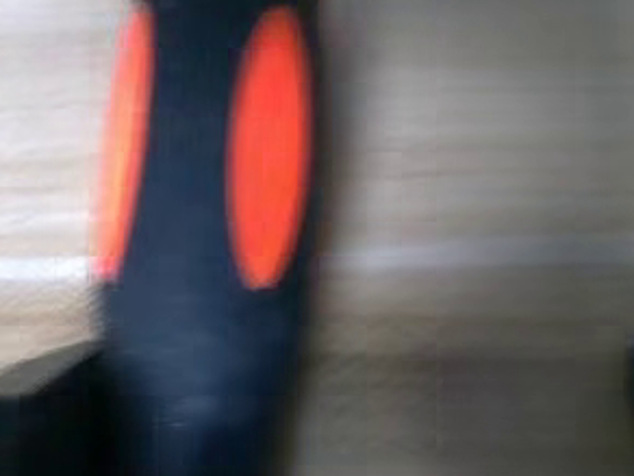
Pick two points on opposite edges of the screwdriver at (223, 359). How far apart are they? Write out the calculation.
Physical span ≈ 2.1 cm
Opposite edges: (101, 351), (293, 365)
Apparent span = sqrt((293 - 101)^2 + (365 - 351)^2) = 193 px
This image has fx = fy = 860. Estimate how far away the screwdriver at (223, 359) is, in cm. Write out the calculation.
Distance from the camera = focal length * physical span / apparent span = 860 * 2.1 / 193 = 9.4 cm
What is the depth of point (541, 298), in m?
0.108
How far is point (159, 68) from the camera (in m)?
0.094
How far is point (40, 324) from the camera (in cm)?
11.1
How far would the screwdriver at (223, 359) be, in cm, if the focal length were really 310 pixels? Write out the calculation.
Distance from the camera = focal length * physical span / apparent span = 310 * 2.1 / 193 = 3.4 cm
